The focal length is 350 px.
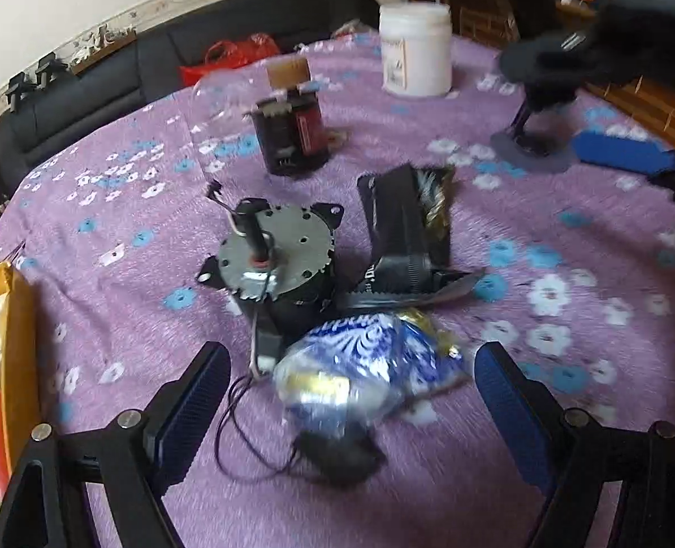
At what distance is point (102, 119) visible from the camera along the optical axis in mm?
1034

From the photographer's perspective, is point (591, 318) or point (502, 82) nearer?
point (591, 318)

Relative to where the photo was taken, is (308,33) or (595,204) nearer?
(595,204)

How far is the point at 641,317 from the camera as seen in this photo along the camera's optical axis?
0.503 feet

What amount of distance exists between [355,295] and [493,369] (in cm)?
8.3

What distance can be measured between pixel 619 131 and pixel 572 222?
19.6 centimetres

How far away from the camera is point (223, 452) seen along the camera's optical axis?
15.0 cm

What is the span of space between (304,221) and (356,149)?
0.498ft

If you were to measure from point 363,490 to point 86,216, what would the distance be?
0.371 metres

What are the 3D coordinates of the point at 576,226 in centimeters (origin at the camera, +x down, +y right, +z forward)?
(-3.2, 17.3, 20.8)

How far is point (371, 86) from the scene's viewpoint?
0.393 metres

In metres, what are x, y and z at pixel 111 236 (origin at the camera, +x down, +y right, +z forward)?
(-0.031, -0.212, 0.273)

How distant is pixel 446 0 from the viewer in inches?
40.91

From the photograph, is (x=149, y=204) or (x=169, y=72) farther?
(x=169, y=72)

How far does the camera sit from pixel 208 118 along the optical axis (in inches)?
15.74

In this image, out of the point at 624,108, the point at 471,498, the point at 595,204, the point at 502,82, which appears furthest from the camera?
the point at 624,108

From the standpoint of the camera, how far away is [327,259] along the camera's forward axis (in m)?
0.154

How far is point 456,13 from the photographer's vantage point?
103.2 centimetres

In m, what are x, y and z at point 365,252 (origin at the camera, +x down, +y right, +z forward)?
(-0.013, 0.018, 0.219)

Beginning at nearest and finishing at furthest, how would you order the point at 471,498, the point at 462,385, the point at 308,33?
the point at 471,498 < the point at 462,385 < the point at 308,33

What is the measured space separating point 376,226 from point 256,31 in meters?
1.354

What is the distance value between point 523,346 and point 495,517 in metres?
0.090

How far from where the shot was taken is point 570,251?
194 millimetres
